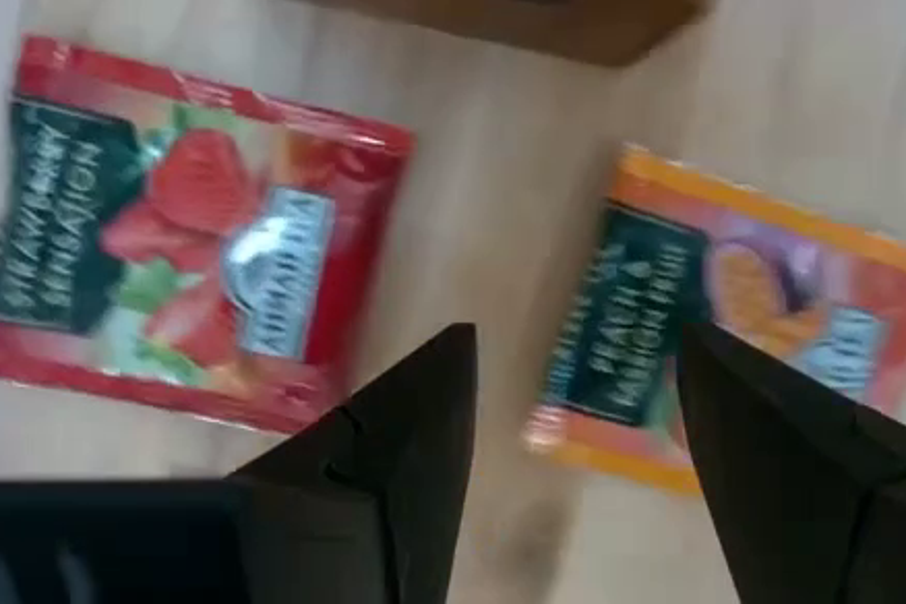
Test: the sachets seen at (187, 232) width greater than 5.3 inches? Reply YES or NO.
NO

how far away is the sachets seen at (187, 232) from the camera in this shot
Somewhere near 12.8 centimetres.

